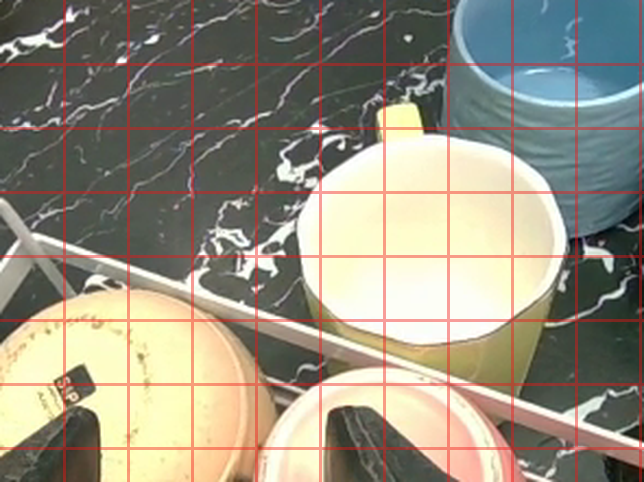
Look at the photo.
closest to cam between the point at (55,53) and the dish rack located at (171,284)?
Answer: dish rack located at (171,284)
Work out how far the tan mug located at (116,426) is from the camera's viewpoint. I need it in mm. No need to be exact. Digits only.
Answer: 230
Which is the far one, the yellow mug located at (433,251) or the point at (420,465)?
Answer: yellow mug located at (433,251)
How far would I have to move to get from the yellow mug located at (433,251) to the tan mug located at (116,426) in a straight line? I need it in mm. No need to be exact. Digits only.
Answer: 119
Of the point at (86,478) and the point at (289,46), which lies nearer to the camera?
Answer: point at (86,478)
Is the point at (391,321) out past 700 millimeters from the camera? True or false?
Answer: False.
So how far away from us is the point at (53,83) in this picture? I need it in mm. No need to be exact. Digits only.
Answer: 496
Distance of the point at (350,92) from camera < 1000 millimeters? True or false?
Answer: True.
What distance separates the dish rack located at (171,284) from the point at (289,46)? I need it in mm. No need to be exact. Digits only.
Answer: 239
